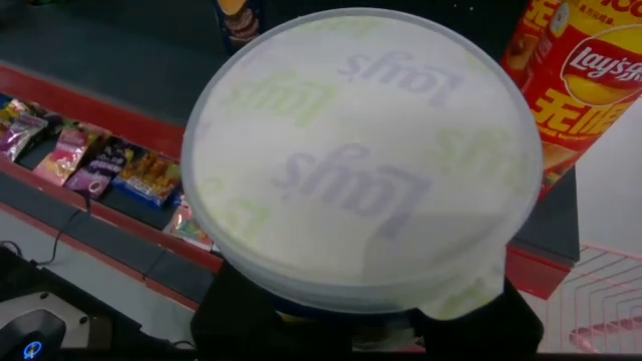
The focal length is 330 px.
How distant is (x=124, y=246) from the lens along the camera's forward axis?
116.8cm

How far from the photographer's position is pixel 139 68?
45.2 cm

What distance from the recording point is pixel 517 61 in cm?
33.6

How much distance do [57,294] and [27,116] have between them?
2.832 ft

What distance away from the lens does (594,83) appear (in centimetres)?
18.8

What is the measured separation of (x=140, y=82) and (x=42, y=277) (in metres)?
0.265

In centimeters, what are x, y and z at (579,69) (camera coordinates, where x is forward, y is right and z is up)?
(18.8, 14.9, 6.5)

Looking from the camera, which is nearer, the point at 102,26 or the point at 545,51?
the point at 545,51

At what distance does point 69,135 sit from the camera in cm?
88.9

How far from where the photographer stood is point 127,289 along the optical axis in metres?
1.152

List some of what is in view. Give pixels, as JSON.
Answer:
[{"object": "pink wire cart", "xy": [602, 311]}, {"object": "pale translucent lid", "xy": [361, 161]}]

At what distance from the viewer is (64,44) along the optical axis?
0.492 meters

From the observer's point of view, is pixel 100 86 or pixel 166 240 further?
pixel 166 240

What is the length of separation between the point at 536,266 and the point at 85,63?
1.957 ft

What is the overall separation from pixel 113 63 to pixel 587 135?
1.778 feet

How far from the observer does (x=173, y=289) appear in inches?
42.72

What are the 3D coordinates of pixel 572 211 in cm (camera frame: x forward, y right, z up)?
(30.7, 23.6, -2.6)

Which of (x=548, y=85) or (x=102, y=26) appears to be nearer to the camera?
(x=548, y=85)
